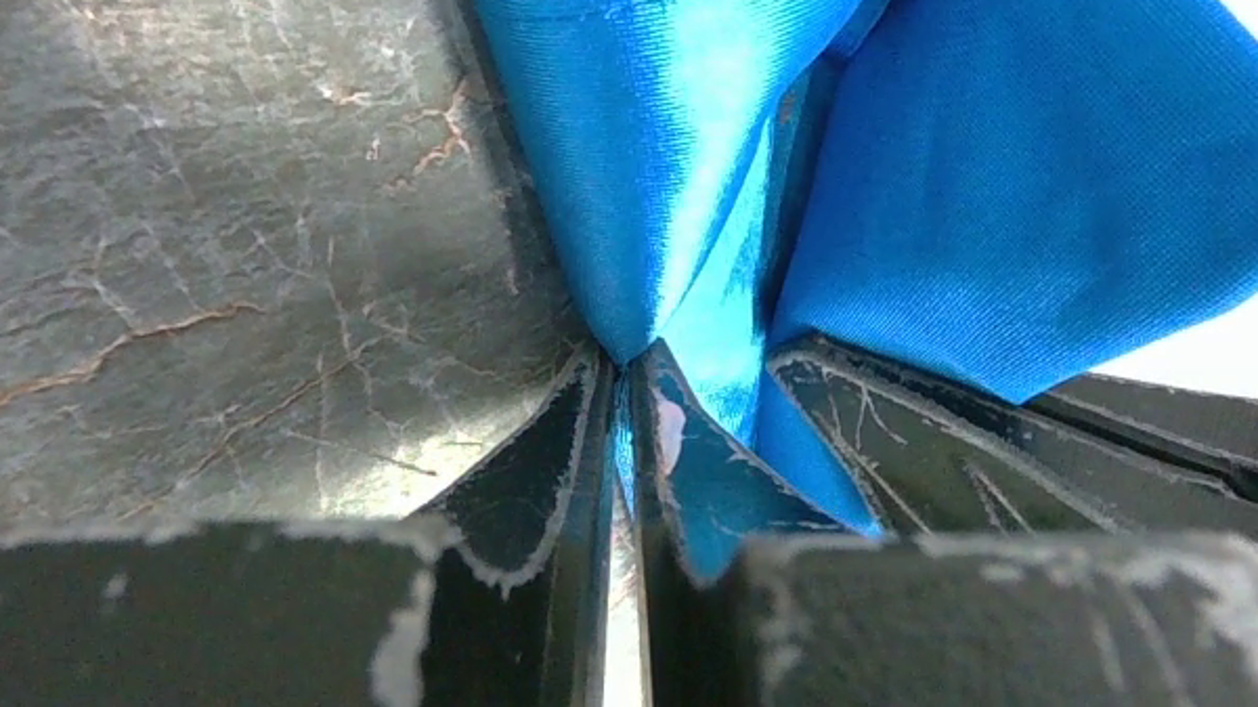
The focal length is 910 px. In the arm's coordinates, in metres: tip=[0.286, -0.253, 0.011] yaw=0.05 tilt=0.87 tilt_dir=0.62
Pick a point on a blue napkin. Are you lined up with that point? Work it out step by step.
Blue napkin: pixel (915, 131)
Going straight down, the gripper lands at: (600, 346)
Gap right in the picture ≈ 0.040 m
Gap up in the picture ≈ 0.036 m
Picture right, in the arm's axes = (cos(yaw), sin(yaw)) = (cos(0.05), sin(0.05)) = (0.999, 0.050)
Picture up, in the arm's axes = (-sin(yaw), cos(yaw)) = (-0.050, 0.999)
Move = gap right · picture right + gap up · picture up = 0.040 · (0.999, 0.050) + 0.036 · (-0.050, 0.999) = (0.038, 0.038) m
New position = tip + move = (0.286, -0.253) + (0.038, 0.038) = (0.324, -0.215) m
Distance to move = √(0.038² + 0.038²) = 0.054 m
Lined up (within 0.02 m)? 0.054 ≥ 0.02, so no
